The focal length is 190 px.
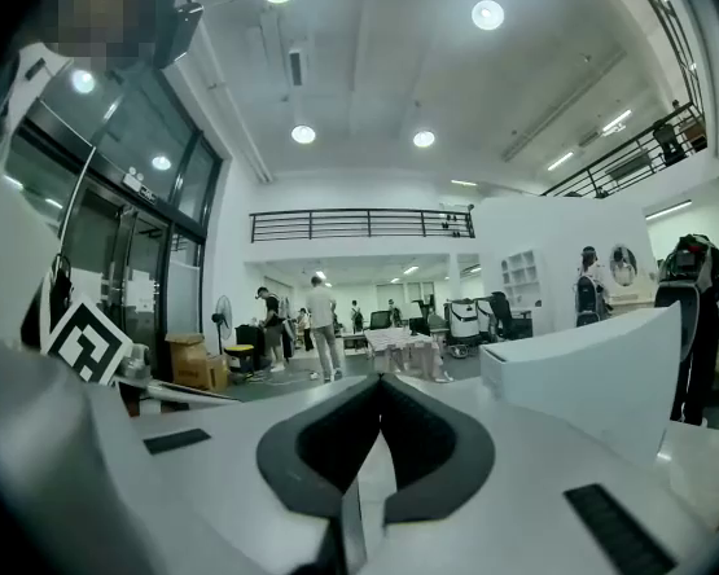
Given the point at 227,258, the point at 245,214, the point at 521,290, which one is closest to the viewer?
the point at 521,290

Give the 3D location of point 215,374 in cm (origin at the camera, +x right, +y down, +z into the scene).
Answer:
(-206.5, 124.5, 237.5)

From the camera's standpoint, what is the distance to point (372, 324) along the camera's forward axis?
4177 millimetres

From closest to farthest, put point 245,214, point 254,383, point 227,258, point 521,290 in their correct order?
point 254,383
point 521,290
point 227,258
point 245,214

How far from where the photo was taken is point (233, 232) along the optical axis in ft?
13.166

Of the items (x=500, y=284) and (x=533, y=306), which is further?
(x=500, y=284)

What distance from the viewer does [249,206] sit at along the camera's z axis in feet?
15.229

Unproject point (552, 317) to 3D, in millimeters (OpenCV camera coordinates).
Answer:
(3549, 613, 2610)

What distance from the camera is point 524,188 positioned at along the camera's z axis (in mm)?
5394

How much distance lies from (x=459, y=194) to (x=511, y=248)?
157.67 inches

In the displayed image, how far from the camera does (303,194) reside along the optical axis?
4956 mm

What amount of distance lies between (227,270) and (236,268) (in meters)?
0.364

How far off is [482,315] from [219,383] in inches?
202.91

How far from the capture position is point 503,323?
2.813 meters

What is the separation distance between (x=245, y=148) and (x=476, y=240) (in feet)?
21.047

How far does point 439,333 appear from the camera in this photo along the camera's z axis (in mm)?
4108

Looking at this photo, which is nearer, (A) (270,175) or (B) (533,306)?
(B) (533,306)

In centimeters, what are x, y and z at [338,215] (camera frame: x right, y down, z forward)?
(-56.1, -186.7, 490.3)

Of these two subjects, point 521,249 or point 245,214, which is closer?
point 521,249

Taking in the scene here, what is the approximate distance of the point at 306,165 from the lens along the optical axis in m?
4.894

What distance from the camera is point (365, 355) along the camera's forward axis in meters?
4.319

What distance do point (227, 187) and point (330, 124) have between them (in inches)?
119.32

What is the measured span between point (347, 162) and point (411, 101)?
234.7 centimetres
